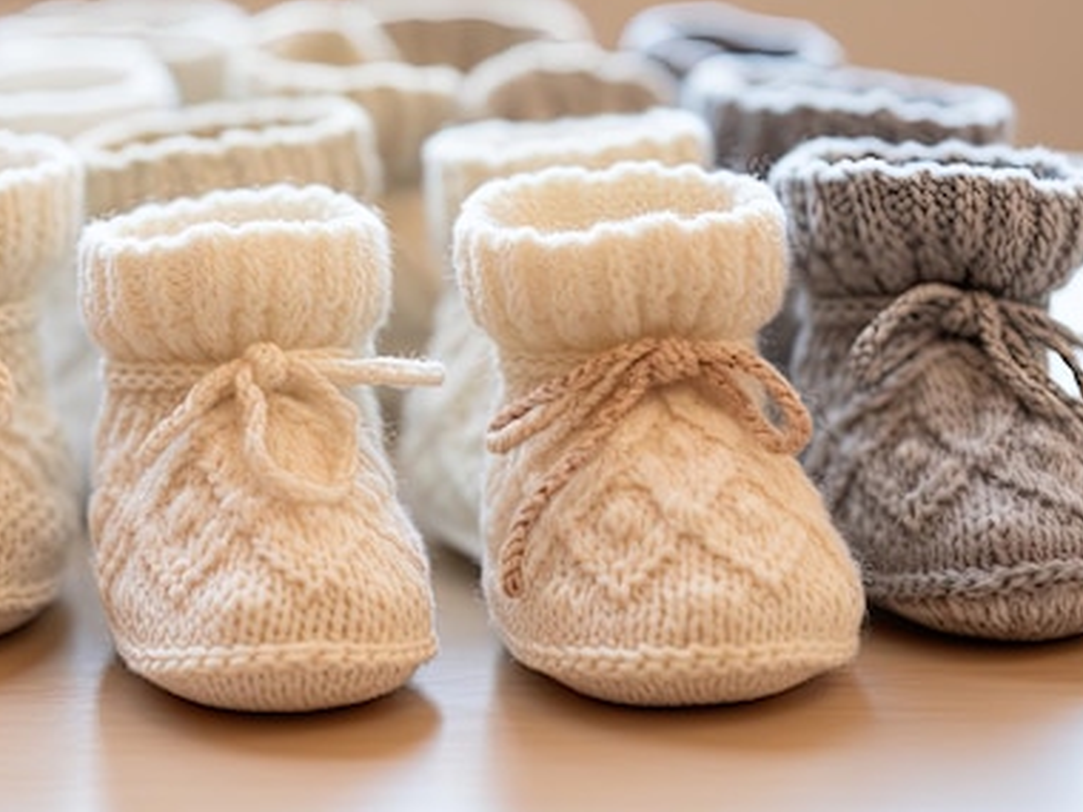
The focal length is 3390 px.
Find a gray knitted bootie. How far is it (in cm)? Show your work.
Position in the image: (959, 386)
Opposite edges: (884, 146), (1038, 636)
Apparent size = sqrt((1038 - 884)^2 + (636 - 146)^2) = 514 px
Physical size ≈ 9.3 cm
Depth = focal length * physical size / apparent size = 3390 * 9.3 / 514 = 61.3 cm
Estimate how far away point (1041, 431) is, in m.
0.609
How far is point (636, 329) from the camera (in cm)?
59.4
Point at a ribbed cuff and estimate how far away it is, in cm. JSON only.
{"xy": [936, 217], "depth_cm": 61.4}
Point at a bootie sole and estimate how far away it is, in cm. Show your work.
Position in the image: (280, 673)
Opposite edges: (132, 670), (434, 653)
Apparent size = sqrt((434 - 132)^2 + (670 - 653)^2) = 302 px
Physical size ≈ 5.1 cm
Depth = focal length * physical size / apparent size = 3390 * 5.1 / 302 = 57.2 cm
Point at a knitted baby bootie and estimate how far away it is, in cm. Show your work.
Position in the image: (651, 443)
Opposite edges: (588, 175), (708, 699)
Apparent size = sqrt((708 - 588)^2 + (699 - 175)^2) = 538 px
Physical size ≈ 9.3 cm
Depth = focal length * physical size / apparent size = 3390 * 9.3 / 538 = 58.6 cm
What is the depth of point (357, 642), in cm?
57.1
